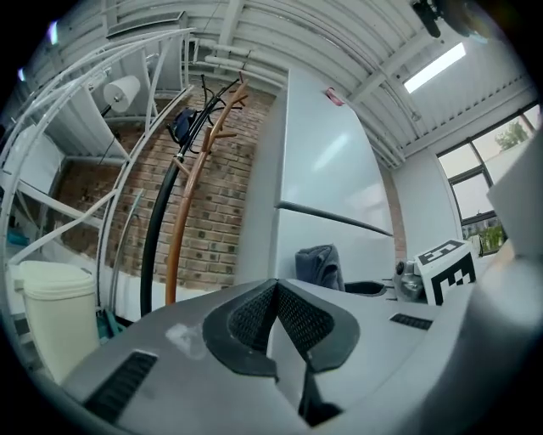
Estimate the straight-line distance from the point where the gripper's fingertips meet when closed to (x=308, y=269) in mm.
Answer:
58

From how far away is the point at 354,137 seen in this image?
45.0 centimetres

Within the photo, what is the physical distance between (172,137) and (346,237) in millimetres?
753

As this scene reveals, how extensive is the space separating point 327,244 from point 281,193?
0.129 metres

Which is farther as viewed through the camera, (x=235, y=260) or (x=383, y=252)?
(x=235, y=260)

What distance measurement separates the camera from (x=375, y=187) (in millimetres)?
406

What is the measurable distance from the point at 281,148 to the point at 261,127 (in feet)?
3.576

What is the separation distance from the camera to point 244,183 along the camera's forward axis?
0.875m

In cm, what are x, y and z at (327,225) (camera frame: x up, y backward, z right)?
(-1.5, -24.2, 10.3)

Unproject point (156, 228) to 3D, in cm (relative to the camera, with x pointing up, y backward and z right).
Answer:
(-4.1, -40.1, -46.9)

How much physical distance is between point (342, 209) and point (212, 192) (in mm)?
760

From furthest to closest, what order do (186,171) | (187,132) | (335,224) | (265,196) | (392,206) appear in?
(392,206) > (187,132) > (186,171) > (265,196) > (335,224)

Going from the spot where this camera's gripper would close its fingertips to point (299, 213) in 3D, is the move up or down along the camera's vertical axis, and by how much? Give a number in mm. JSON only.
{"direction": "up", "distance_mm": 61}

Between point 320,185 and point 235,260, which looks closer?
point 320,185

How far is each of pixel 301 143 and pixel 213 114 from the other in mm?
1156

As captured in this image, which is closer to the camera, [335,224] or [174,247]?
[335,224]

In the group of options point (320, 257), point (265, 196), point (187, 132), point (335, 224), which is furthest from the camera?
point (187, 132)

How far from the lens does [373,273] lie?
28.0 cm

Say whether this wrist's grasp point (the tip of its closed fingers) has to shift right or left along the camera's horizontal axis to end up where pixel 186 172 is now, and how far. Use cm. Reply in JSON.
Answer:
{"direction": "left", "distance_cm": 30.4}

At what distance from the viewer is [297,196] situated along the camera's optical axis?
229mm

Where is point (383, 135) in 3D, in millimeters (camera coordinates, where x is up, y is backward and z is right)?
(1389, -1567, 1812)

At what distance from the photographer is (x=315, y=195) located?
24.7 cm

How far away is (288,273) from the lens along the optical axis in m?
0.191

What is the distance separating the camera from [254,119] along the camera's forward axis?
107.0cm

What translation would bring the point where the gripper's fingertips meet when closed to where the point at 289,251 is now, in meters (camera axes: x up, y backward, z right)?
(0.000, -0.091, 0.015)

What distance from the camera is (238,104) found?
3.402 ft

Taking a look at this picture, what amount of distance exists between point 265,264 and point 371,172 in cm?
51.5
